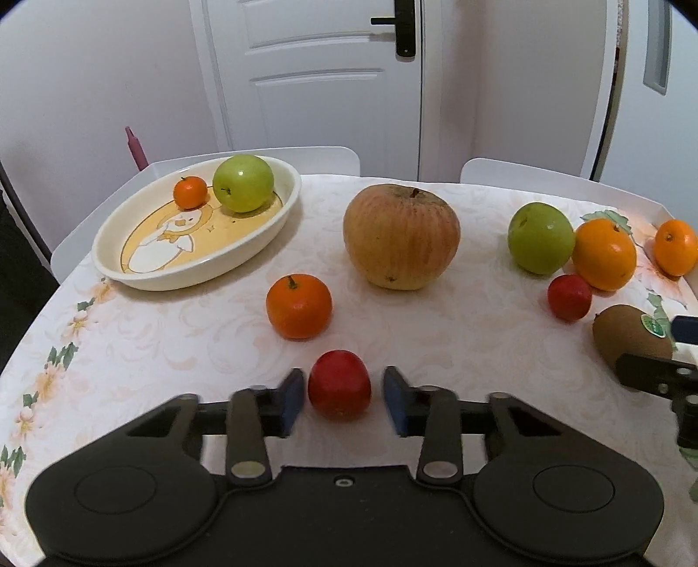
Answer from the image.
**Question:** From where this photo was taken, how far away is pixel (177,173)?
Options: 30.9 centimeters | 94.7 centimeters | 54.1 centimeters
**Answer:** 30.9 centimeters

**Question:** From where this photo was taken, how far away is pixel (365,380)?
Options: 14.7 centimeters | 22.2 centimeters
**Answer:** 14.7 centimeters

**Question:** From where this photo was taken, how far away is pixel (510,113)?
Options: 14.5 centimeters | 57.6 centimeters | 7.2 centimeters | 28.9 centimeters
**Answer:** 57.6 centimeters

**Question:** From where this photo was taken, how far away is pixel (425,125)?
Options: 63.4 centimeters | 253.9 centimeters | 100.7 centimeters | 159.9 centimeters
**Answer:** 100.7 centimeters

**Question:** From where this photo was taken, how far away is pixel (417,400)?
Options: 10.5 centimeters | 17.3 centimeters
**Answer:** 10.5 centimeters

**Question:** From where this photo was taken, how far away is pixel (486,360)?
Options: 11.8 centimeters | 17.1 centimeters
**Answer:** 17.1 centimeters

